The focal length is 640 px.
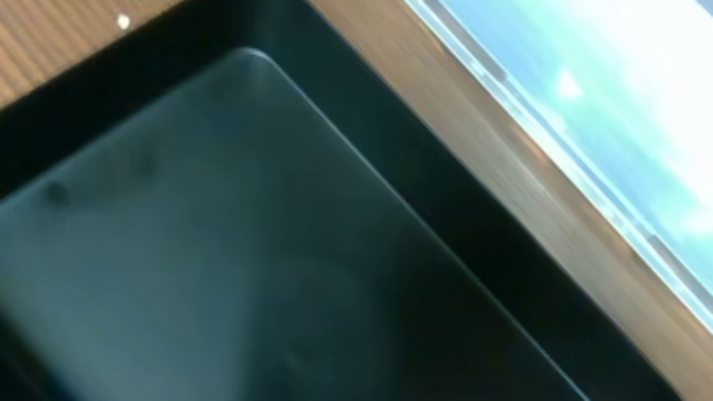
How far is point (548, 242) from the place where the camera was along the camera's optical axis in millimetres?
299

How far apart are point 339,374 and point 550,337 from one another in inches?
3.64

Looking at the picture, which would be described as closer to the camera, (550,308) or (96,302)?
(96,302)

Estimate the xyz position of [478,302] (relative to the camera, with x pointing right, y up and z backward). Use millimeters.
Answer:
(53, -45, -277)

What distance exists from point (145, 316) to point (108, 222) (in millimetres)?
42

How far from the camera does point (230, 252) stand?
0.854ft

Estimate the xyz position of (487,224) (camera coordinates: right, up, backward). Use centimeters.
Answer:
(5.4, -1.0, -26.3)

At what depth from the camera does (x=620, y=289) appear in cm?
29.9

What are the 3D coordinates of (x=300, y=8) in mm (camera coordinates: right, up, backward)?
(-23, 79, -270)

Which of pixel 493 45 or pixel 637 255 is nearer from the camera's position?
pixel 637 255

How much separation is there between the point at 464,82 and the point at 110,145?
6.70 inches

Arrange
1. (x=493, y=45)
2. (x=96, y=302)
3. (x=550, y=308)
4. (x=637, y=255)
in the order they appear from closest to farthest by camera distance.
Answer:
1. (x=96, y=302)
2. (x=550, y=308)
3. (x=637, y=255)
4. (x=493, y=45)

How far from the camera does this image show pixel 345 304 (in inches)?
10.36

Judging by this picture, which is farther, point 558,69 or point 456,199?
point 558,69

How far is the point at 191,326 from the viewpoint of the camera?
0.804 ft

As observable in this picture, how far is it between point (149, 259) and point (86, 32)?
110 mm

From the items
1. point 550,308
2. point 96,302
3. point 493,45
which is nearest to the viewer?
point 96,302

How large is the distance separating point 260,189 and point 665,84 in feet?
0.566

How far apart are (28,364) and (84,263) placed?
44 millimetres

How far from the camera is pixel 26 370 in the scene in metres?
0.225

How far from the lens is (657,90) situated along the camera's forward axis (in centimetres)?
27.3

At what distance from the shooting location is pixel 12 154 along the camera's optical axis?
0.234 metres

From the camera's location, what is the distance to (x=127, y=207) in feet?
0.844
